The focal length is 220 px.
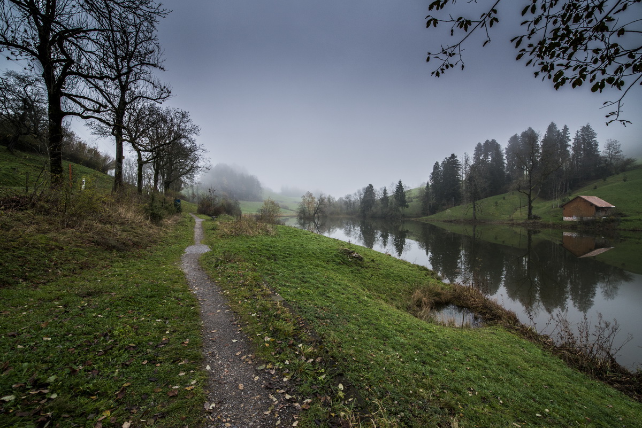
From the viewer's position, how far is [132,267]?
23.5ft

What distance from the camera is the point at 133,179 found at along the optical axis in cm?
4288

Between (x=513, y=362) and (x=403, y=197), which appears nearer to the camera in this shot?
(x=513, y=362)

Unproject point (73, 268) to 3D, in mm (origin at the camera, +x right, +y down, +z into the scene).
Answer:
(-6628, 1462, 6023)

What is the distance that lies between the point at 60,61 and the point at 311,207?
2206 inches

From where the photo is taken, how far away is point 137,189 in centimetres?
1833

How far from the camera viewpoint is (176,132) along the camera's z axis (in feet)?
74.9

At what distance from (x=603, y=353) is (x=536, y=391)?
501 centimetres

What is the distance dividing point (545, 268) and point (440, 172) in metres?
59.1

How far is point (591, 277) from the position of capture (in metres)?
13.4

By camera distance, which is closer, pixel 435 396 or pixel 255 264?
pixel 435 396

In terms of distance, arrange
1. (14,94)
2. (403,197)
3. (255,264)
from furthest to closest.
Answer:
(403,197)
(14,94)
(255,264)

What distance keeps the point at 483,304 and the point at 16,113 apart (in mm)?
30067

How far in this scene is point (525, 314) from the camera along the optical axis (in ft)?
30.9

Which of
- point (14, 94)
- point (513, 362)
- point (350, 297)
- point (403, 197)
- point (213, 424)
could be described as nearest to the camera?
point (213, 424)

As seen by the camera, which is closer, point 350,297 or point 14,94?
point 350,297

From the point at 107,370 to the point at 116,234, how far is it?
7.90 m

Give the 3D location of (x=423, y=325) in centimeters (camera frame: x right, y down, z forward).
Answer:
(316, 344, 691)

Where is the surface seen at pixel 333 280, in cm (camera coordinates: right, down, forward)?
(48, 267, 898)

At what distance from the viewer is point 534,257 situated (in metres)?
18.3

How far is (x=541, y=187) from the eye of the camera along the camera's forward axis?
2188 inches

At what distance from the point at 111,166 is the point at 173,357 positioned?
129ft

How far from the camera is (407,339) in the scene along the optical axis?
5656 millimetres
